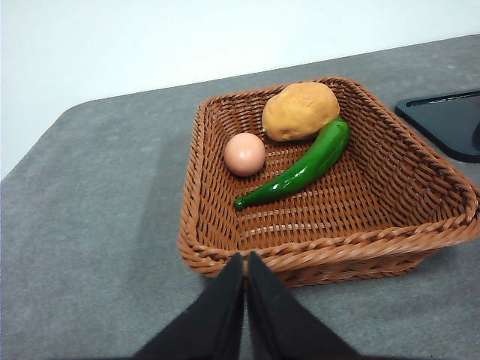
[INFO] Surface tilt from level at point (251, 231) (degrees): 3
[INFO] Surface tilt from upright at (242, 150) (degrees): 60
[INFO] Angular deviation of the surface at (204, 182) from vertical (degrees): 23
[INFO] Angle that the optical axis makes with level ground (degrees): 33
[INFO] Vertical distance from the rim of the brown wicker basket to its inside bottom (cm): 5.4
